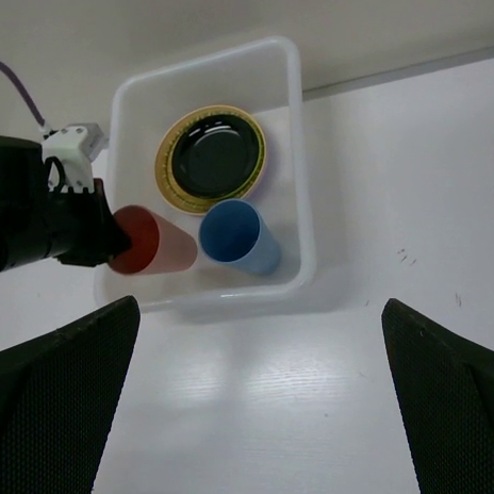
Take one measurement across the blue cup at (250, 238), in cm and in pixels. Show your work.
Physical size: about 11.8 cm
Edges: (202, 222), (279, 248)
Size in the image = sqrt((279 - 202)^2 + (248 - 222)^2) = 81 px
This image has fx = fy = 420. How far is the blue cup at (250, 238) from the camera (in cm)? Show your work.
Distance from the camera = focal length * physical size / size in the image = 420 * 11.8 / 81 = 61.2 cm
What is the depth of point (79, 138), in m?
0.433
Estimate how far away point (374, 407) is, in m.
0.541
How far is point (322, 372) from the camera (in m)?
0.575
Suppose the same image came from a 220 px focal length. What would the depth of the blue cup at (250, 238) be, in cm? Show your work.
Distance from the camera = focal length * physical size / size in the image = 220 * 11.8 / 81 = 32.0 cm
